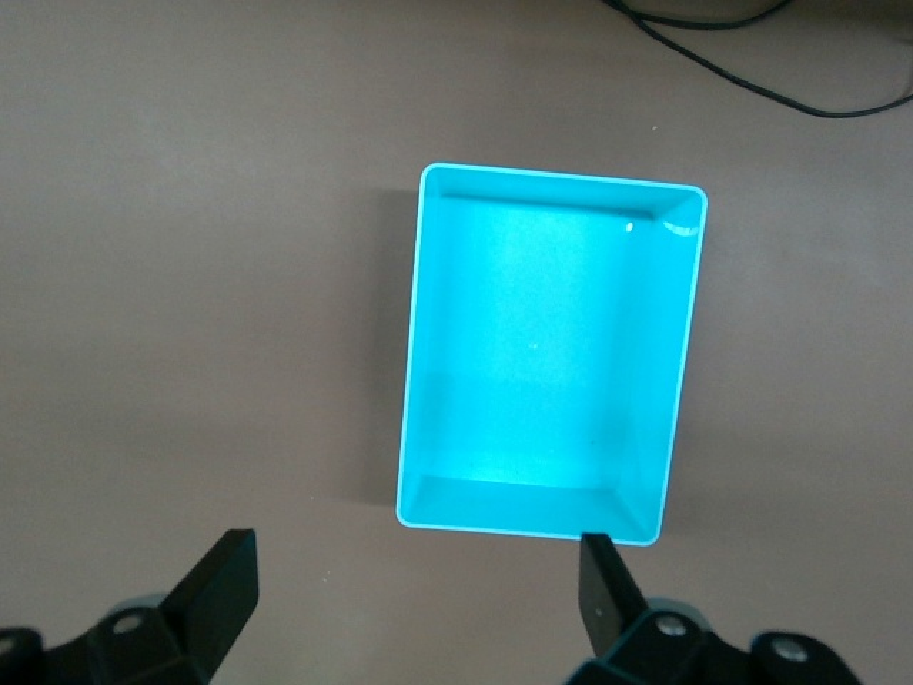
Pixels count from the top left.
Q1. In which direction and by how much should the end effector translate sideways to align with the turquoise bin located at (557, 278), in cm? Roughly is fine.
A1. Right 11 cm

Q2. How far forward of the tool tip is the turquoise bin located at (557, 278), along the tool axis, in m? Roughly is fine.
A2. 0.41 m

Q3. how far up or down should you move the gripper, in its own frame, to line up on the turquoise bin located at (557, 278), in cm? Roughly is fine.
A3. Up 8 cm

